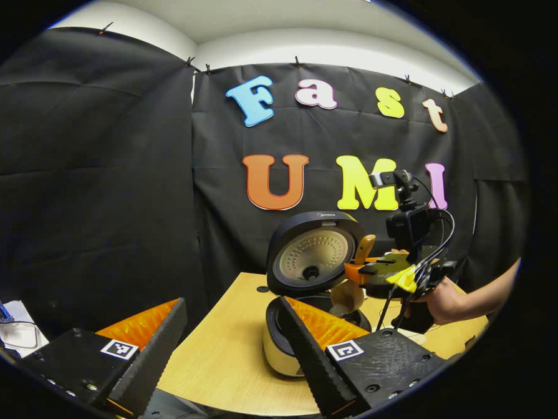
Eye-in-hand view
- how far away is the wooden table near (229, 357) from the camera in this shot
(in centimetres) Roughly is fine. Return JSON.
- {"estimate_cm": 34}
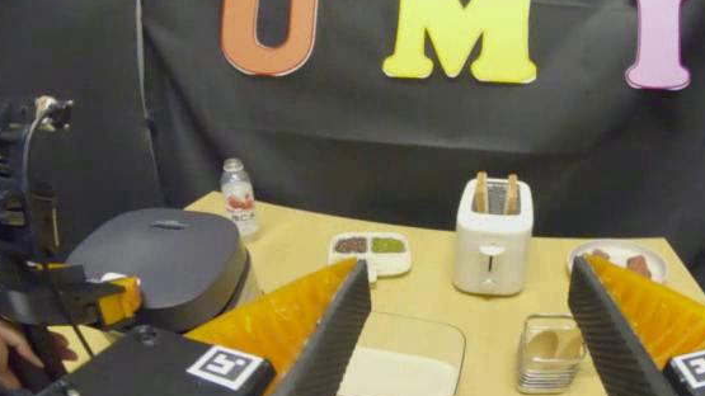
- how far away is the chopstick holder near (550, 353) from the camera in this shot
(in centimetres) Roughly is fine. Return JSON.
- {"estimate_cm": 43}
